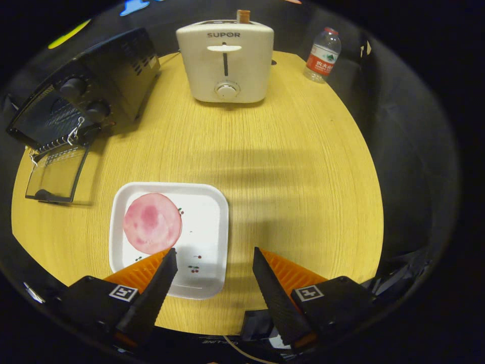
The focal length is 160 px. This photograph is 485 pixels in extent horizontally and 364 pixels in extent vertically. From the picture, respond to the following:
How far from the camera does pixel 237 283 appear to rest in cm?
14.5

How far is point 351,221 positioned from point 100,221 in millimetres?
353

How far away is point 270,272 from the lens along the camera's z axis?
9.8 cm

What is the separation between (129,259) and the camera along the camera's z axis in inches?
5.64

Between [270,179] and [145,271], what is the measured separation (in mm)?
174

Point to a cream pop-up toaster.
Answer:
[224, 61]

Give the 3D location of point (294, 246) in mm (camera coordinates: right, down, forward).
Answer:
(62, 83, 166)

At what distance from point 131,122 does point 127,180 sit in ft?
0.385

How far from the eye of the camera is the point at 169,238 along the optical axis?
0.158 metres

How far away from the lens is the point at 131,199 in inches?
6.89

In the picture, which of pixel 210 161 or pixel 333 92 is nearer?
pixel 210 161

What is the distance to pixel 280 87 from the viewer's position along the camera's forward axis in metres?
0.281

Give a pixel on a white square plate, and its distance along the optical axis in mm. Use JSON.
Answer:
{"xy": [206, 222], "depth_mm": 173}

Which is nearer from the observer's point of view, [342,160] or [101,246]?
[101,246]

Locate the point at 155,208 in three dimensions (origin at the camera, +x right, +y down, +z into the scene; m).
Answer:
(-0.101, 0.036, 0.168)

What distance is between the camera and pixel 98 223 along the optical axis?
0.517 feet

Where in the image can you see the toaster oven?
(93, 96)

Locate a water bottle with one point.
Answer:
[322, 54]

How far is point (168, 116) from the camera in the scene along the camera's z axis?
234mm

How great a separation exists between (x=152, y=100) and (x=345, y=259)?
446mm

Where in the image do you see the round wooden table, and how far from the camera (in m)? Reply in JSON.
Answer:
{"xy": [274, 166], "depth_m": 0.208}
